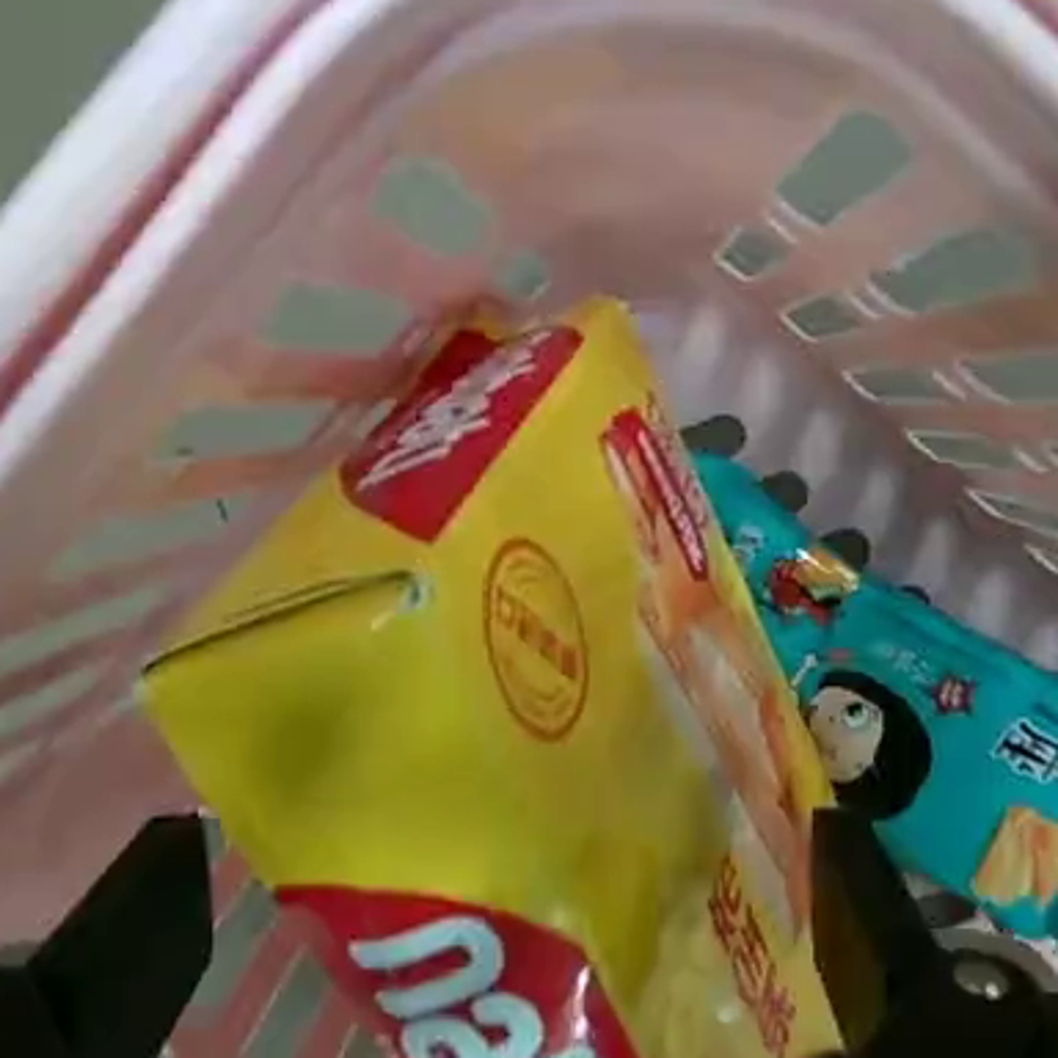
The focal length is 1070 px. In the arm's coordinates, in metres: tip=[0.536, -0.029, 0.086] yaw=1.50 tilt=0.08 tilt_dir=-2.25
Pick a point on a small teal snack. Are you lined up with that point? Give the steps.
Small teal snack: pixel (1009, 781)
Spot straight below the gripper: (518, 821)
Error right in the image ~ 0.085 m
Error up in the image ~ -0.010 m (measured in the arm's xy plane; from this camera angle, the point appears above the landing spot)
Image right, in the arm's axes = (cos(yaw), sin(yaw)) = (cos(1.50), sin(1.50)) = (0.071, 0.997)
Image up, in the arm's axes = (-sin(yaw), cos(yaw)) = (-0.997, 0.071)
Move = error right * image right + error up * image up = 0.085 * (0.071, 0.997) + (-0.010) * (-0.997, 0.071) = (0.016, 0.084) m
New position = tip + move = (0.536, -0.029) + (0.016, 0.084) = (0.552, 0.055) m
Length of the move = sqrt(0.016**2 + 0.084**2) = 0.086 m
Lined up (within 0.02 m)? 0.086 >= 0.02, so no
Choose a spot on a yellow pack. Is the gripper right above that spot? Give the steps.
Yellow pack: pixel (478, 712)
Spot straight below the gripper: (518, 821)
Error right in the image ~ 0.003 m
Error up in the image ~ 0.032 m
Image right, in the arm's axes = (cos(yaw), sin(yaw)) = (cos(1.50), sin(1.50)) = (0.071, 0.997)
Image up, in the arm's axes = (-sin(yaw), cos(yaw)) = (-0.997, 0.071)
Move = error right * image right + error up * image up = 0.003 * (0.071, 0.997) + 0.032 * (-0.997, 0.071) = (-0.032, 0.005) m
New position = tip + move = (0.536, -0.029) + (-0.032, 0.005) = (0.504, -0.024) m
Length of the move = sqrt((-0.032)**2 + 0.005**2) = 0.032 m
Lined up (within 0.02 m)? 0.032 >= 0.02, so no
